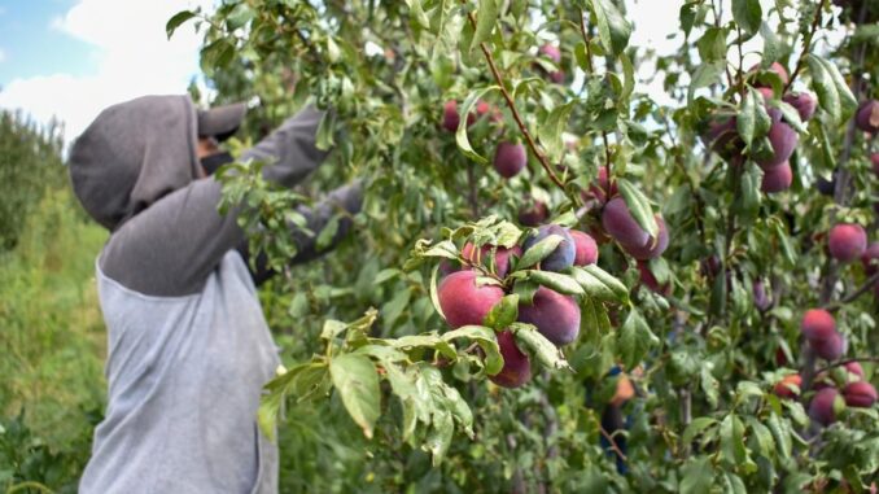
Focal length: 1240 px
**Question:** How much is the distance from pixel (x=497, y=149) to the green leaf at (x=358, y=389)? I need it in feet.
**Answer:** 2.9 ft

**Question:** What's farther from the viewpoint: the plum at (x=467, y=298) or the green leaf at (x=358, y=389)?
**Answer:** The plum

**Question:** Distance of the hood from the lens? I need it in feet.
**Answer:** 7.5 ft

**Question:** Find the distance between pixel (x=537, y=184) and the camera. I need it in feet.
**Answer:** 7.1 ft

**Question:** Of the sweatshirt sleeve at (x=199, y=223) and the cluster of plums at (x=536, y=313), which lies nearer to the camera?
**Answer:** The cluster of plums

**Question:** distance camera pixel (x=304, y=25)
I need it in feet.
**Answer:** 6.2 ft

